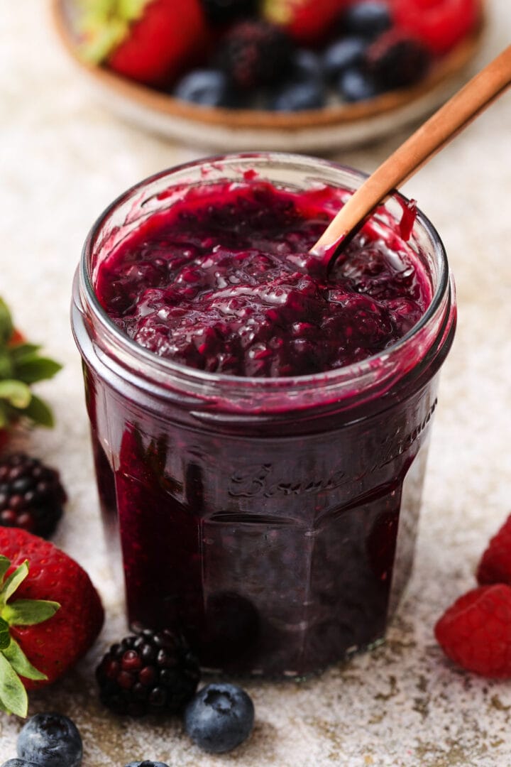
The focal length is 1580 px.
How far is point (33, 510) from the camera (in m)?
0.339
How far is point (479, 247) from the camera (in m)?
0.429
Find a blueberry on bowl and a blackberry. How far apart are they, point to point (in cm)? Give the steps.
Blueberry on bowl: pixel (206, 89), depth ≈ 45.3 cm
Blackberry: pixel (147, 674), depth ≈ 30.3 cm
Difference in the image plane ≈ 14.0 cm
Depth difference = 45.3 - 30.3 = 15.0 cm
Total distance = √(difference in the image plane² + depth difference²) = √(14.0² + 15.0²) = 20.5 cm
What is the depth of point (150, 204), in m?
0.319
